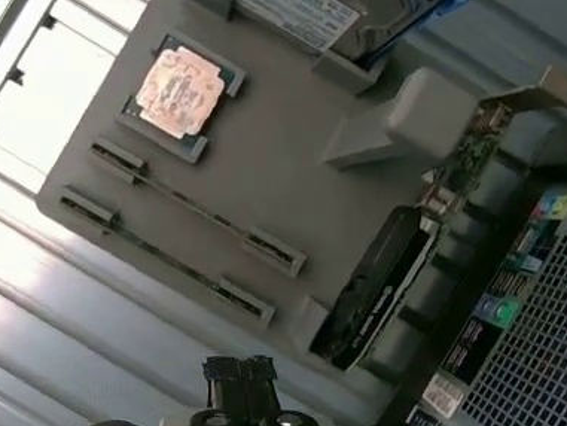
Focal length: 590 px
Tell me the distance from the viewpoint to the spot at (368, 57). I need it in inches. Approximately 13.0 in.
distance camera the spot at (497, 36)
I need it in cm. The depth is 39.4 cm.
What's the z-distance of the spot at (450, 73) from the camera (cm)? Looks like 38.6 cm.
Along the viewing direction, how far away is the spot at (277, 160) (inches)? It's roughly 14.4 in from the lens.
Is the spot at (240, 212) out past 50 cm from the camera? No.
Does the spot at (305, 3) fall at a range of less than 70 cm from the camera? Yes.
